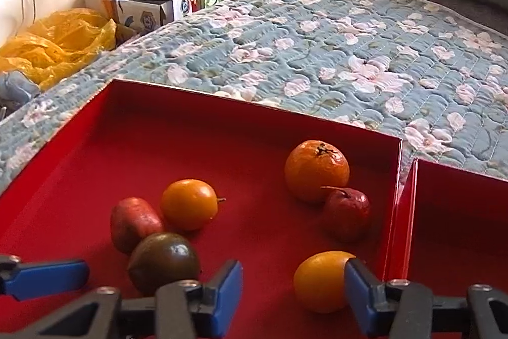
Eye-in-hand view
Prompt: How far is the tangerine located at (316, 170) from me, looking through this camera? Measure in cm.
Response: about 23.3 centimeters

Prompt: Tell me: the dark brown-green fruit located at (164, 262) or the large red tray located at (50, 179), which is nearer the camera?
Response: the dark brown-green fruit

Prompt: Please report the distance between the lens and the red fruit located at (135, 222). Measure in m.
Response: about 0.194 meters

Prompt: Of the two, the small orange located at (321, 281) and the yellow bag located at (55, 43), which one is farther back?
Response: the yellow bag

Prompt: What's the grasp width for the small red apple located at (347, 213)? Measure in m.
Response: about 0.030 meters

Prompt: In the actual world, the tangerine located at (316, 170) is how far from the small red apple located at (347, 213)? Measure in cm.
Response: about 3.4 centimeters

